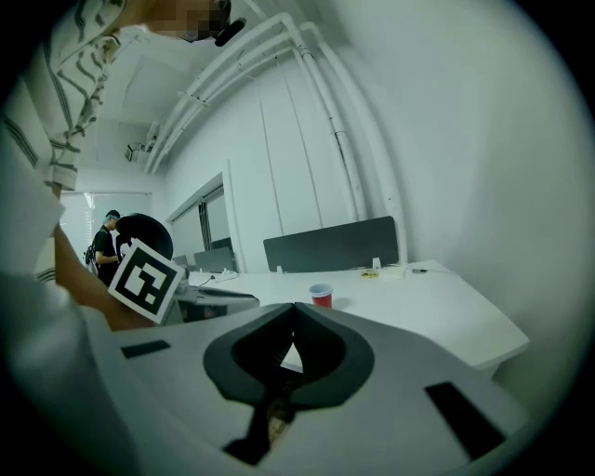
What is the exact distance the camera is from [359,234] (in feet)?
2.21

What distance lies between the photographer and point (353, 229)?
0.68 meters

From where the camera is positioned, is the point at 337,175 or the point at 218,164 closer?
the point at 337,175

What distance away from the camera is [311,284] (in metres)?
0.66

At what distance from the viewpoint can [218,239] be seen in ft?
5.67

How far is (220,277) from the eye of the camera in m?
1.11

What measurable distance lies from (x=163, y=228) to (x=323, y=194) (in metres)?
0.82

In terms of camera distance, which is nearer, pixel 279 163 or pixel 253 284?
pixel 253 284

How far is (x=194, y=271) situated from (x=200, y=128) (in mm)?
2079

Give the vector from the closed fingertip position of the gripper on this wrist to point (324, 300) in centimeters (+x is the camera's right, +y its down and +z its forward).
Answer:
(9.4, 13.0, 27.4)

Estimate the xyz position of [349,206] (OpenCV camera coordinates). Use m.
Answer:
(0.290, -0.160, 0.716)

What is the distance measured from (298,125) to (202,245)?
1971 mm

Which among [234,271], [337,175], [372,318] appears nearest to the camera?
[372,318]

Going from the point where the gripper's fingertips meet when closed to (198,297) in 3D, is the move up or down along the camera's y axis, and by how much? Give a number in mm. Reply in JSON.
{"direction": "down", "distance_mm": 21}

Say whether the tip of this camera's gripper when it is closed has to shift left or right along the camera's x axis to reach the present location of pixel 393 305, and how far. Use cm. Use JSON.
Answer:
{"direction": "right", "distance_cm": 29.7}

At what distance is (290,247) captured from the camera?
0.88 metres

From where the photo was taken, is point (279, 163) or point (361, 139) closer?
point (361, 139)

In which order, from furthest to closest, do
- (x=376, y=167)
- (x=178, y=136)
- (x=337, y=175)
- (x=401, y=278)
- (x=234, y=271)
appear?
(x=178, y=136) → (x=234, y=271) → (x=337, y=175) → (x=376, y=167) → (x=401, y=278)

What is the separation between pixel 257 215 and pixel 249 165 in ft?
1.48

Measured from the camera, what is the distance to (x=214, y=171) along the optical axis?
4.518 feet

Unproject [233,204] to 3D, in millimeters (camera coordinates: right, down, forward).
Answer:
(-575, -311, 1256)

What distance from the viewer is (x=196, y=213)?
1.88 m

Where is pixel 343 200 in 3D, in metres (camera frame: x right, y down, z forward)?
(0.294, -0.221, 0.812)

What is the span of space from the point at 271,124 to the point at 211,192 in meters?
1.20

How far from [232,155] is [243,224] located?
71.0 centimetres

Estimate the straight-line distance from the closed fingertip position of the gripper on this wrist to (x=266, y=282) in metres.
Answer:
0.78

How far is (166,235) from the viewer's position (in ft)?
0.93
